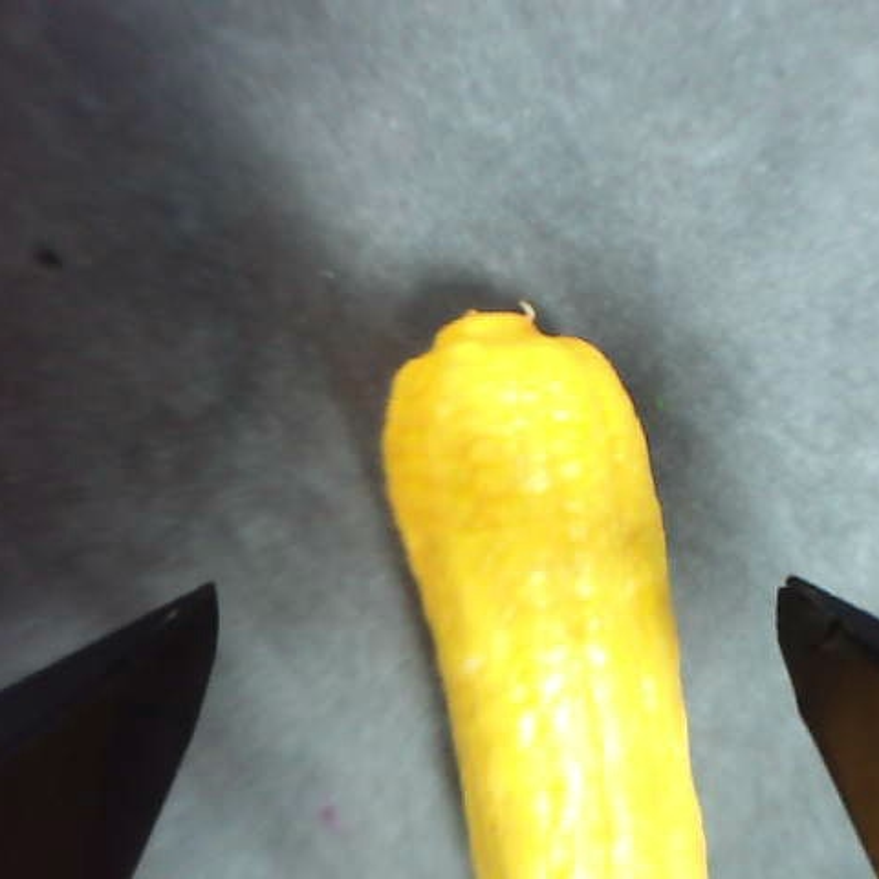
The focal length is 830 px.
- In the camera on the hand, the cob at column 541, row 605 is how much up or down from the gripper center line?
- up 0.2 inches
